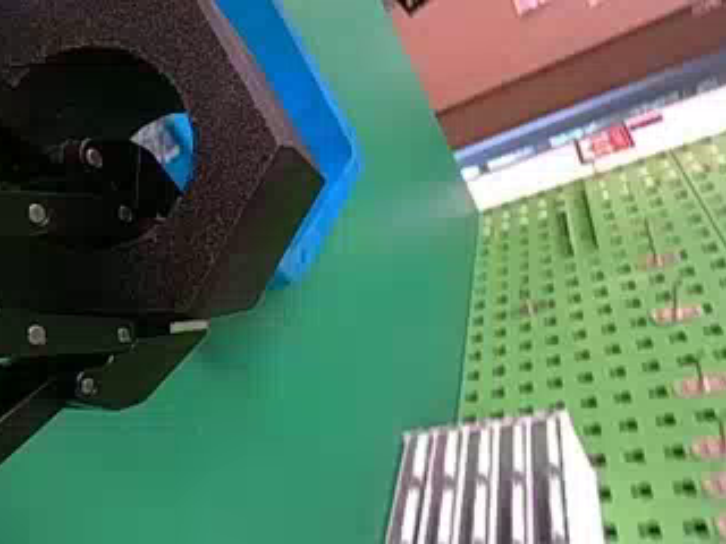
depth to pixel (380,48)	103.8 centimeters
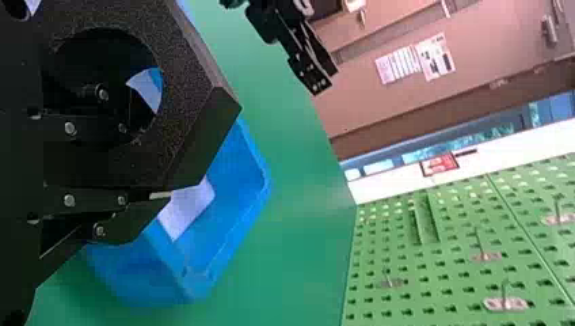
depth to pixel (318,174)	97.9 centimeters
